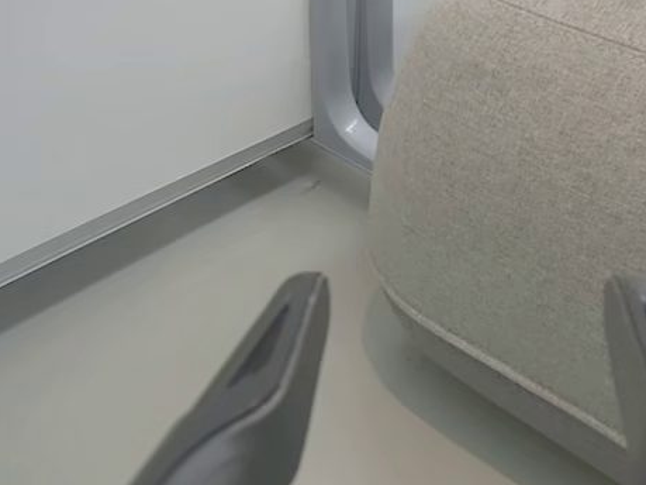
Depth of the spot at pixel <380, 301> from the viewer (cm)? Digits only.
62.8
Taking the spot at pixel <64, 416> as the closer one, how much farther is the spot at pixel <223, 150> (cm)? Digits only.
11.8
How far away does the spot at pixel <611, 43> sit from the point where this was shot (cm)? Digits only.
31.5
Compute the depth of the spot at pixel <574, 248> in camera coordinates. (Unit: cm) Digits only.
33.8
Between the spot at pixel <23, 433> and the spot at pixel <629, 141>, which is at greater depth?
spot at pixel <23, 433>
